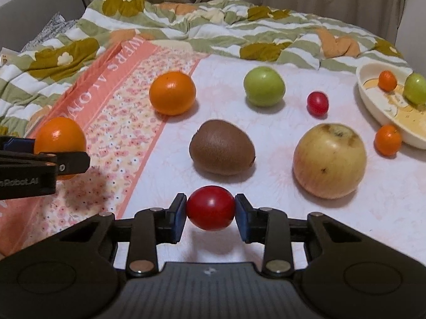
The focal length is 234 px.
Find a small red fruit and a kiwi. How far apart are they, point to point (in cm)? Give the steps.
Small red fruit: pixel (210, 213), depth ~ 12.7 cm
Kiwi: pixel (221, 147), depth ~ 21.1 cm
Offset in the image plane ~ 3.7 cm
Depth offset = 21.1 - 12.7 = 8.4 cm
Distance = sqrt(offset in the image plane**2 + depth offset**2) = sqrt(3.7**2 + 8.4**2) = 9.2 cm
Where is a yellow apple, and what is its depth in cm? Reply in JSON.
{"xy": [329, 160], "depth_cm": 17.3}
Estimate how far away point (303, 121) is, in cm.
27.6
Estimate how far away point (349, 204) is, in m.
0.197
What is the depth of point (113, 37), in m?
0.854
